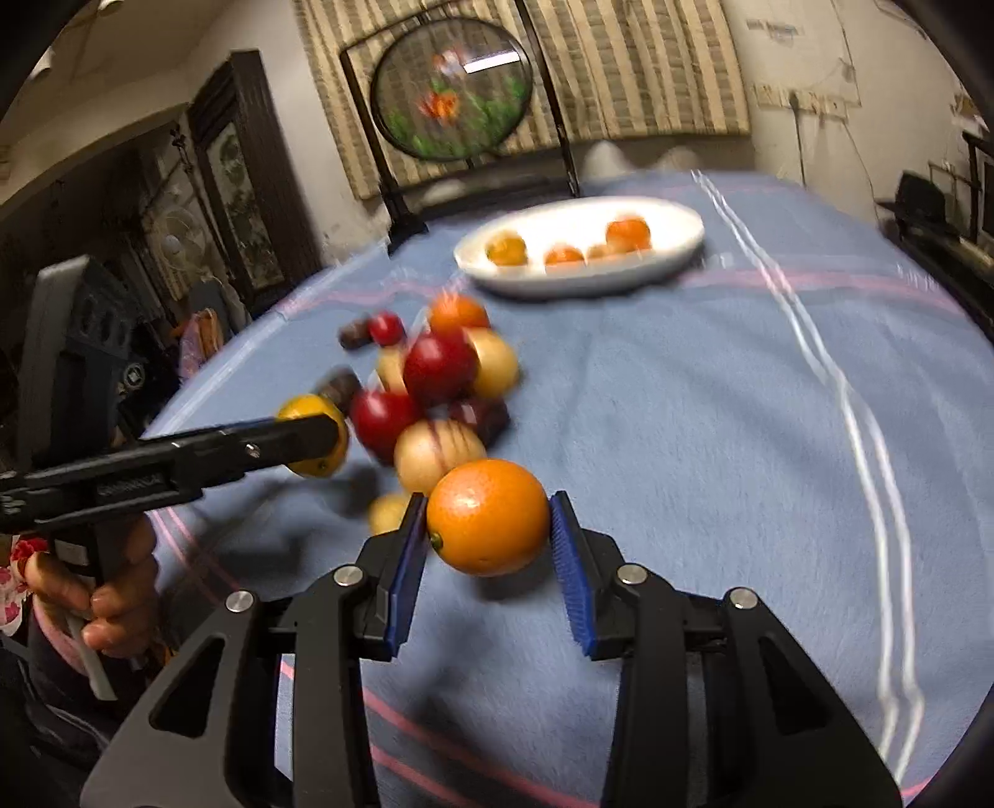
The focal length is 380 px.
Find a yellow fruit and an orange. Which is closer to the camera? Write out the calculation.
Yellow fruit: pixel (333, 461), depth ~ 16.1 cm
Orange: pixel (488, 509), depth ~ 10.5 cm
Comparison: 10.5 < 16.1
Answer: orange
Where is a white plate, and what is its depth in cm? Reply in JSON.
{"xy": [578, 222], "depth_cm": 43.7}
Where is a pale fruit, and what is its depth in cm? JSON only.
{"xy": [388, 511], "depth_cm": 15.5}
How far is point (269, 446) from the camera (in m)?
0.126
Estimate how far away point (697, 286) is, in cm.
26.5
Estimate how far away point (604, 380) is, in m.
0.205
